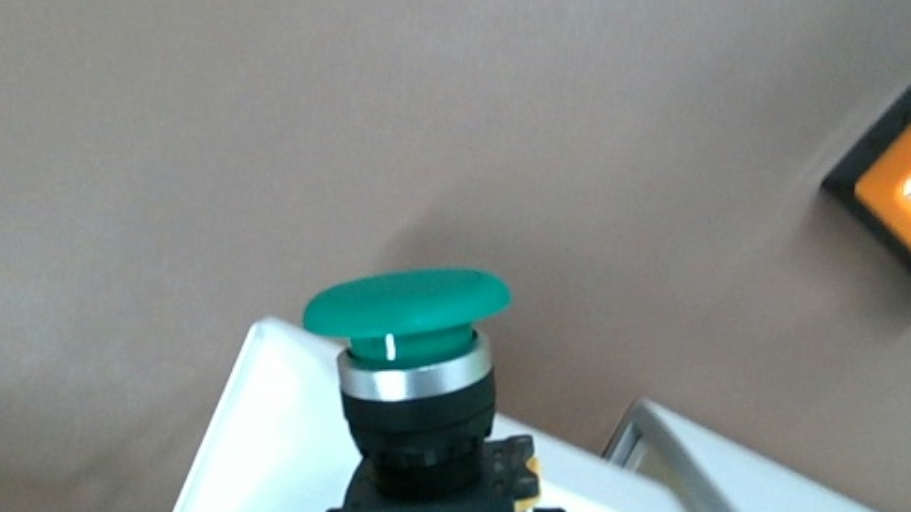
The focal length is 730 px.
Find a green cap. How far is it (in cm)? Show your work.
Position in the image: (402, 319)
Opposite edges: (306, 327), (497, 312)
Apparent span = sqrt((497 - 306)**2 + (327 - 312)**2) = 192 px
True span ~ 3.6 cm
Depth = focal length * true span / apparent span = 730 * 3.6 / 192 = 13.7 cm
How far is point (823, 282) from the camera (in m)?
0.362
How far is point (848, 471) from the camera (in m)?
0.384
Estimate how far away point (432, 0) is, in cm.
33.0
